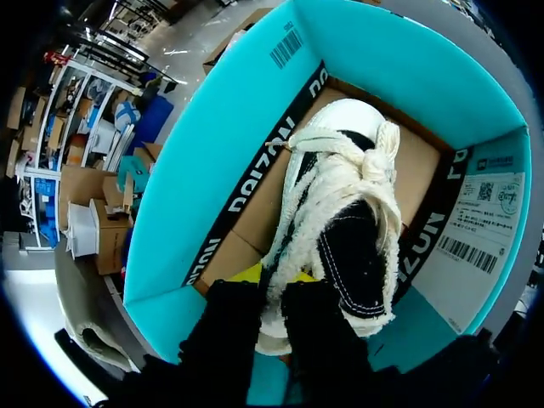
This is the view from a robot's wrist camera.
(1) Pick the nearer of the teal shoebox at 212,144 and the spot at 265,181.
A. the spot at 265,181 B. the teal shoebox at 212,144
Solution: B
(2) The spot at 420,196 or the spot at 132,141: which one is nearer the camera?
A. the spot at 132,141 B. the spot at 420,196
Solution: B
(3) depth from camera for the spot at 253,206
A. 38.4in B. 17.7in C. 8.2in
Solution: C
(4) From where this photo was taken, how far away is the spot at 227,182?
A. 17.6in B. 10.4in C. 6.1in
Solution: C
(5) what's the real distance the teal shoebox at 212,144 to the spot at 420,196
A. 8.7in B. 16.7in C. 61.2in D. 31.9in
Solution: A
